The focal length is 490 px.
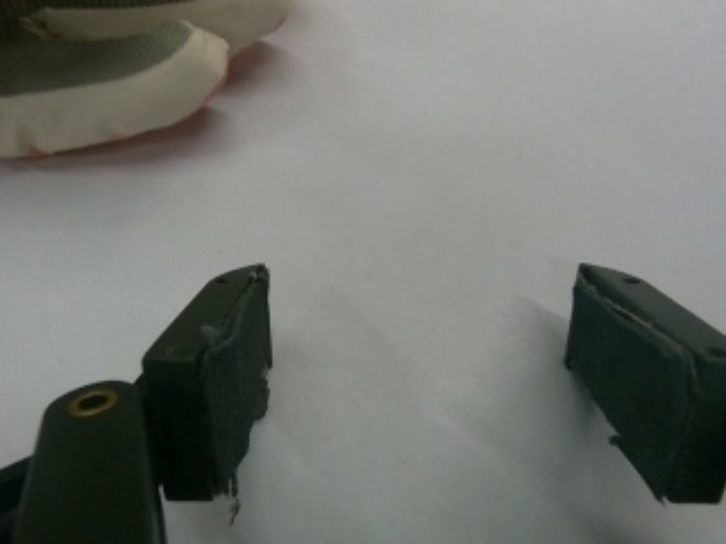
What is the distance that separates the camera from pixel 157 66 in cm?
12.1

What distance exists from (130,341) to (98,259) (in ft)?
0.09

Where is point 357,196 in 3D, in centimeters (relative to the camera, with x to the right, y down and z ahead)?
(-0.1, -2.1, 13.3)

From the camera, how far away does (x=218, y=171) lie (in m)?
0.14

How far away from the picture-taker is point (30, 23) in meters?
0.12

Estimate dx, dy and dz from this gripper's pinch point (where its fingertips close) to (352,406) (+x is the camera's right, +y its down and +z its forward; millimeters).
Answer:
(-14, 23, -5)

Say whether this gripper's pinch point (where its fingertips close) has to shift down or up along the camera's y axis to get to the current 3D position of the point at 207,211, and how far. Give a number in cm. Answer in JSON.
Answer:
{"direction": "up", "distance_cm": 2.2}

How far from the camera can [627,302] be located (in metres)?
0.08

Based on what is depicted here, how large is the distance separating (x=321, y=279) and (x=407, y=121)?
58 mm

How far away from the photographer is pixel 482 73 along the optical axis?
155mm

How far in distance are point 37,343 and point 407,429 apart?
0.287 ft

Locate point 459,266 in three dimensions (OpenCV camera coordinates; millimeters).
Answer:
(24, -1, 122)

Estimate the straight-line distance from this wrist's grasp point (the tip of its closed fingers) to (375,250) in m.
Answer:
0.02

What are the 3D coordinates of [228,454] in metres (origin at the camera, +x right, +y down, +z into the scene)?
(-0.019, 0.025, 0.069)

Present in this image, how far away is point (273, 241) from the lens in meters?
0.13

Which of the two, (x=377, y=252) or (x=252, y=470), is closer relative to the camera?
(x=252, y=470)

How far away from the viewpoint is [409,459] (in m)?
0.10

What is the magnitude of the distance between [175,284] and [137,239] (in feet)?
0.06

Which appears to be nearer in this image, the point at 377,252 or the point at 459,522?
the point at 459,522

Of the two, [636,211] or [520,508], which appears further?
[636,211]

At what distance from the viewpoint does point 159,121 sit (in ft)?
0.43

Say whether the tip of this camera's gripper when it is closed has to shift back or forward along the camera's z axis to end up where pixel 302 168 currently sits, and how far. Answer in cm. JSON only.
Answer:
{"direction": "forward", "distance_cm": 2.6}

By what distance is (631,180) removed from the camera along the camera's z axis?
0.436 ft

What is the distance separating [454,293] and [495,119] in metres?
0.06

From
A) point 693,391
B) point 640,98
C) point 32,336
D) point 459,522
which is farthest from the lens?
point 640,98

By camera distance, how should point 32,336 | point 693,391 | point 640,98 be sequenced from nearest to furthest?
1. point 693,391
2. point 32,336
3. point 640,98
